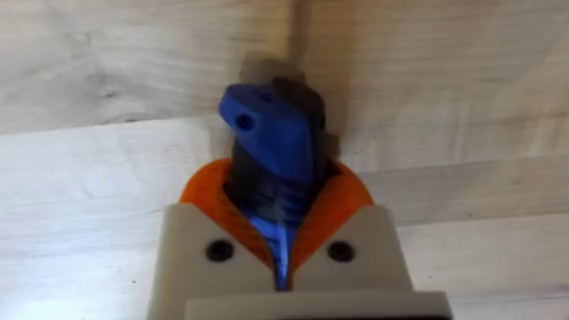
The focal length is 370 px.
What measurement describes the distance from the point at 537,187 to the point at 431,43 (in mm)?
119

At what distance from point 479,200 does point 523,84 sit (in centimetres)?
7.5

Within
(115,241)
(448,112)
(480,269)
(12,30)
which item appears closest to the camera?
(12,30)

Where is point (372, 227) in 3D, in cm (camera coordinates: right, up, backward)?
(3.3, -2.6, -14.1)

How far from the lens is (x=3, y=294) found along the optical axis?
26.0 cm

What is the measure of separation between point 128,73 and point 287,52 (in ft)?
0.254

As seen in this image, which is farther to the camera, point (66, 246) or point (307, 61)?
point (66, 246)

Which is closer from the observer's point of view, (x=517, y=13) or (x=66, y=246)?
(x=517, y=13)

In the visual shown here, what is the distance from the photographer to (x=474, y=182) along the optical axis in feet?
0.726

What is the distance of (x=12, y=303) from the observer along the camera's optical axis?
0.266 m

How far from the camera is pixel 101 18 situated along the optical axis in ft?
0.536

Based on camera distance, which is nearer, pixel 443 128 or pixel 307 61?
pixel 307 61

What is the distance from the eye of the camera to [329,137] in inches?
7.89

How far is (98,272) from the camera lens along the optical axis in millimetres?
251

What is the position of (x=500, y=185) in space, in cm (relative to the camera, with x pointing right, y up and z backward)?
(12.9, -1.5, -22.3)

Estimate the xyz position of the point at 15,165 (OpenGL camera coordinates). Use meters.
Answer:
(-0.150, -0.003, -0.202)

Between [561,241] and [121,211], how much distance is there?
0.939 feet

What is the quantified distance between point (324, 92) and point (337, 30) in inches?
1.19

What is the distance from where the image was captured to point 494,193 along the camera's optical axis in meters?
0.226

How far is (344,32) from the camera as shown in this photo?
0.170 metres

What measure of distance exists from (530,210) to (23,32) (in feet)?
0.968

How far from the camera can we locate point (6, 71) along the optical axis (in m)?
0.174

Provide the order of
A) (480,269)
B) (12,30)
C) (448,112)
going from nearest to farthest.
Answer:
1. (12,30)
2. (448,112)
3. (480,269)
